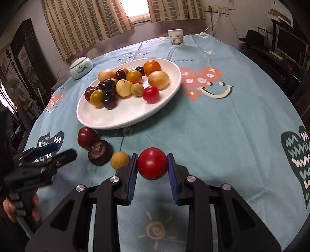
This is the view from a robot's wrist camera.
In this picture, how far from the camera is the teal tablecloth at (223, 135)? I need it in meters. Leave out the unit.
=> 0.156
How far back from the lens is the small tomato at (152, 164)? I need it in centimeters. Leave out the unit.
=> 10.1
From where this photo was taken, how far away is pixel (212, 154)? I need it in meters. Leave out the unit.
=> 0.145
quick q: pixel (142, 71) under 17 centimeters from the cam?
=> no
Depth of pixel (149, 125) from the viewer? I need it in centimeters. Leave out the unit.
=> 20.4
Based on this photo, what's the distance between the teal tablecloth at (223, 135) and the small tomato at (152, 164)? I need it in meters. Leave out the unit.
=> 0.120
